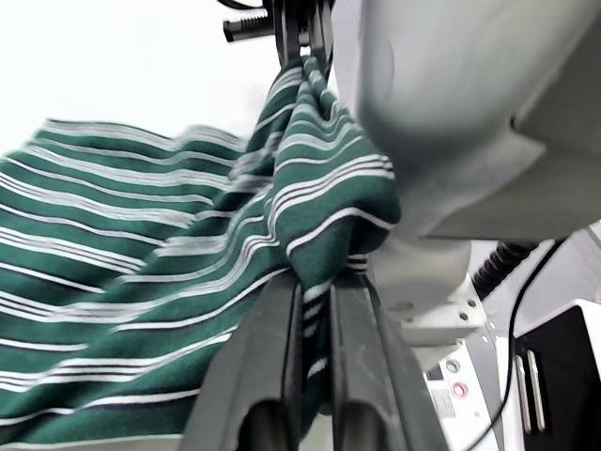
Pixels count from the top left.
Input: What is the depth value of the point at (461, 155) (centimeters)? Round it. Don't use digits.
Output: ten centimetres
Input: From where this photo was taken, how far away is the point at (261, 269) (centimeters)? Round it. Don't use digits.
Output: eleven centimetres
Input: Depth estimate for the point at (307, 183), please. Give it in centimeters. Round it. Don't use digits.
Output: nine centimetres
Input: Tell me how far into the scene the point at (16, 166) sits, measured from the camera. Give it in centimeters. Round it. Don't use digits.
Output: twenty-one centimetres
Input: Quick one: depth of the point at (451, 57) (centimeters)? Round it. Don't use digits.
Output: nine centimetres
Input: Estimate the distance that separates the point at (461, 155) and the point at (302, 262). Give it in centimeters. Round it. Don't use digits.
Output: seven centimetres
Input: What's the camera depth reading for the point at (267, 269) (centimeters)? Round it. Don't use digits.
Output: ten centimetres
